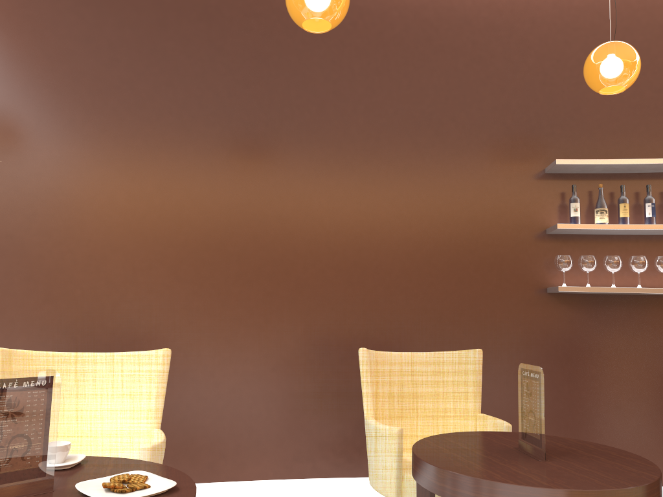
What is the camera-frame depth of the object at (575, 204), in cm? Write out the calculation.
Edges: (574, 184), (575, 223)
Physical size across the line of sight ≈ 27.1 cm
Size in pixels = √((575 − 574)² + (223 − 184)²) = 39 px
Focal length ≈ 570 px
Depth = focal length × physical size / size in pixels = 570 × 27.1 / 39 = 396.1 cm
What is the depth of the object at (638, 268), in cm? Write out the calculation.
Edges: (638, 255), (638, 288)
Physical size across the line of sight ≈ 22.4 cm
Size in pixels = 288 − 255 = 33 px
Depth = focal length × physical size / size in pixels = 570 × 22.4 / 33 = 386.9 cm
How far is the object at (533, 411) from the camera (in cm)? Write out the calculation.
Edges: (532, 365), (532, 456)
Physical size across the line of sight ≈ 34.9 cm
Size in pixels = 456 − 365 = 91 px
Depth = focal length × physical size / size in pixels = 570 × 34.9 / 91 = 218.6 cm
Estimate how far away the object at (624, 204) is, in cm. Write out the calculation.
Edges: (622, 185), (624, 224)
Physical size across the line of sight ≈ 27.1 cm
Size in pixels = √((624 − 622)² + (224 − 185)²) = 39 px
Depth = focal length × physical size / size in pixels = 570 × 27.1 / 39 = 396.1 cm
